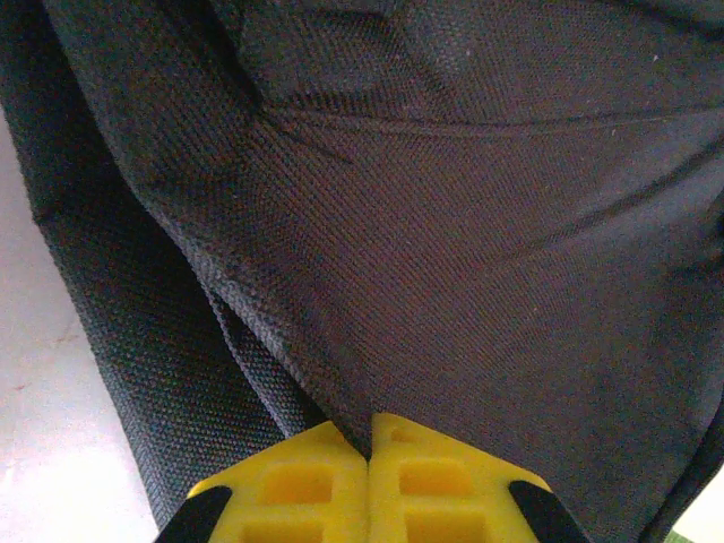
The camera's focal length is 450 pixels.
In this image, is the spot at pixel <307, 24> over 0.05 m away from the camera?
yep
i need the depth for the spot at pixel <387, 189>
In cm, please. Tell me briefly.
The camera is separated from the spot at pixel <387, 189> by 11.7 cm.
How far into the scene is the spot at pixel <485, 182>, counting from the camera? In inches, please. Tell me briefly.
Relative to the camera, the spot at pixel <485, 182> sits at a depth of 5.3 in.
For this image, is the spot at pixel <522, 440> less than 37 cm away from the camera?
yep
